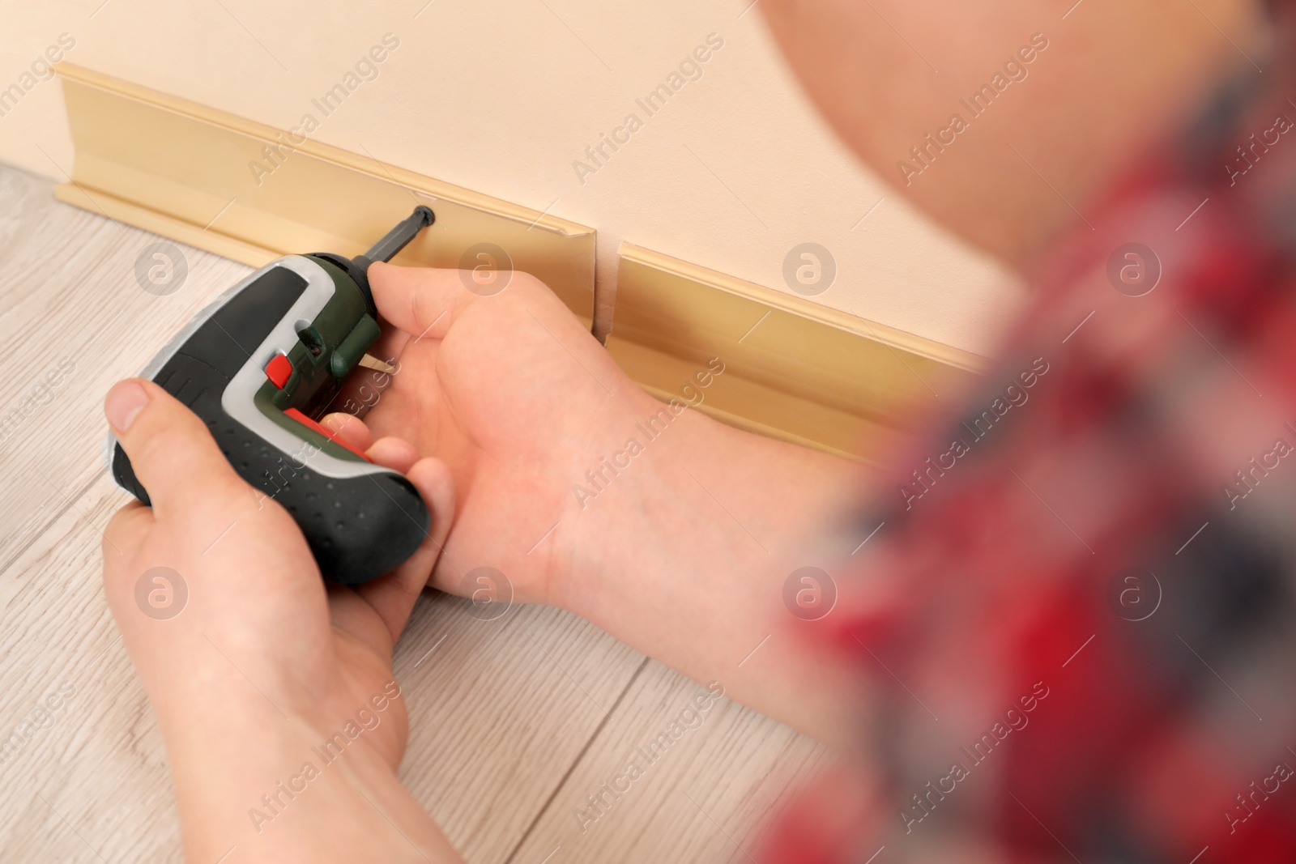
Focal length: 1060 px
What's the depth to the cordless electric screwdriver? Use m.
0.427 metres
